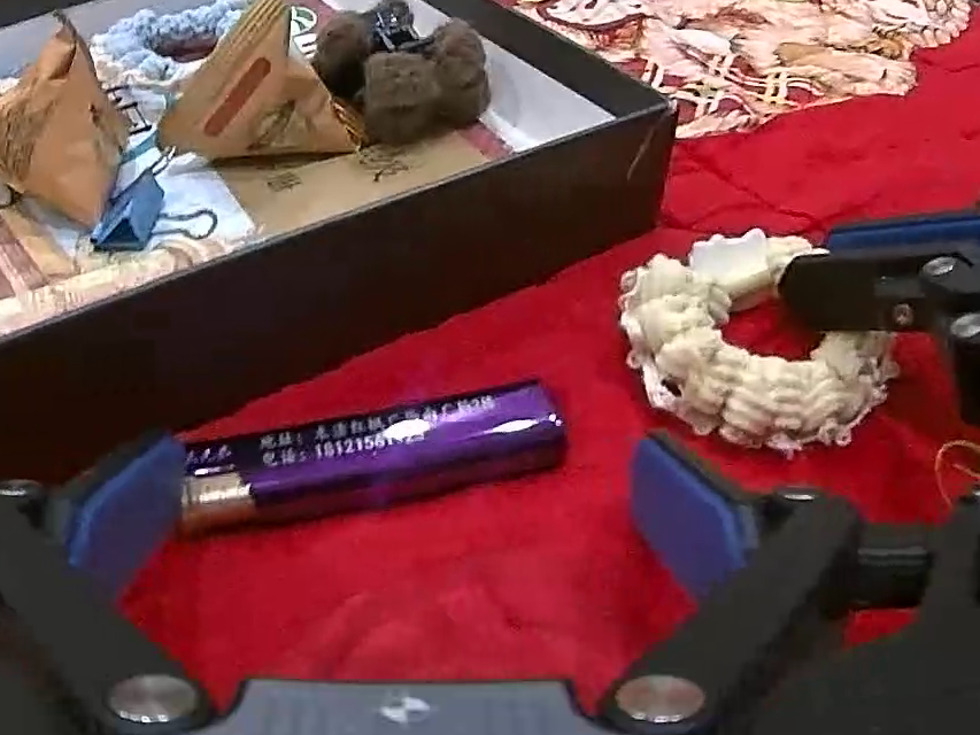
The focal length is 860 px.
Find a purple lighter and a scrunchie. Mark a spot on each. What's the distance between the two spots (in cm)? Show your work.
Purple lighter: pixel (383, 453), depth ~ 16.4 cm
Scrunchie: pixel (733, 366), depth ~ 17.4 cm
Gap in the image plane ~ 7.6 cm
Depth gap = 17.4 - 16.4 = 1.0 cm
Straight-line distance = sqrt(gap in the image plane**2 + depth gap**2) = sqrt(7.6**2 + 1.0**2) = 7.7 cm
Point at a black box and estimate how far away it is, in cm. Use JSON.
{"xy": [205, 315], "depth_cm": 17.1}
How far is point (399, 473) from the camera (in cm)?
16.4
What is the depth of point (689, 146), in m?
0.278
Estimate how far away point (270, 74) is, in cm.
24.0
